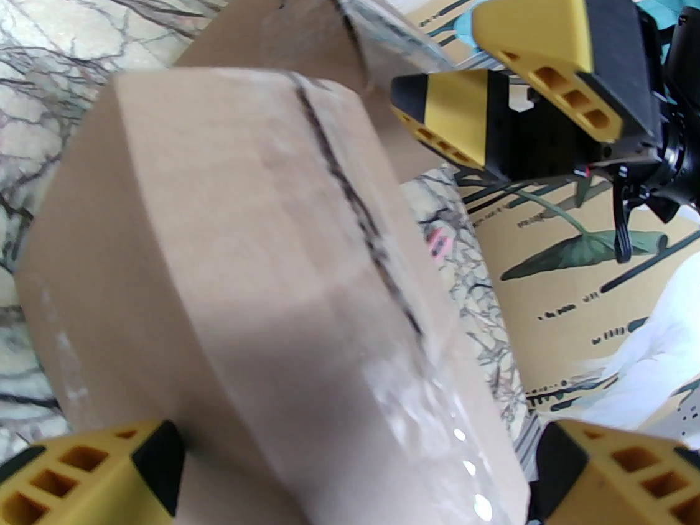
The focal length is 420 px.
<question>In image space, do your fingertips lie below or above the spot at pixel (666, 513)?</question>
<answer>Above.</answer>
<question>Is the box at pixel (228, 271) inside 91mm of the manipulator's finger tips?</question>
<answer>Yep.</answer>
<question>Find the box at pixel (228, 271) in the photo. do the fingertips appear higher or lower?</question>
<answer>Lower.</answer>
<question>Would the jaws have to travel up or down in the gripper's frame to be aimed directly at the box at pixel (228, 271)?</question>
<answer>Up.</answer>
